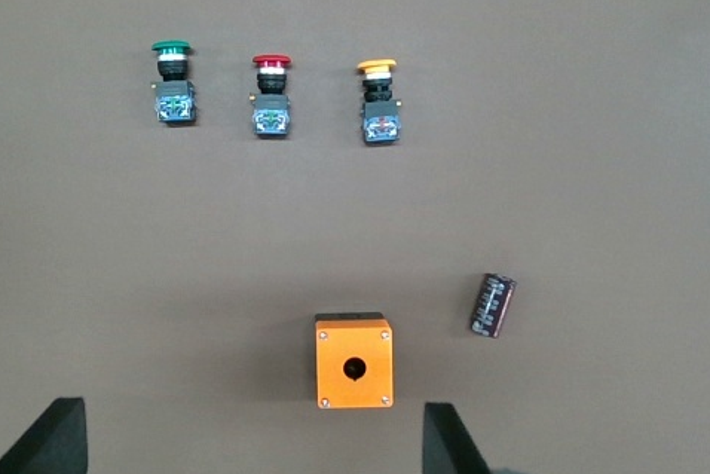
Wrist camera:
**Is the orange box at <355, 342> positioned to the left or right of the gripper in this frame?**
Right.

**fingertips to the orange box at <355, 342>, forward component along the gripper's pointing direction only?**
14.7 in.

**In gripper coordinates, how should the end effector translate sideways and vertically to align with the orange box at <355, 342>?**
Right: 2.7 in; down: 4.4 in.

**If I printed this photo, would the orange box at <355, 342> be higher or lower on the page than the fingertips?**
Higher.

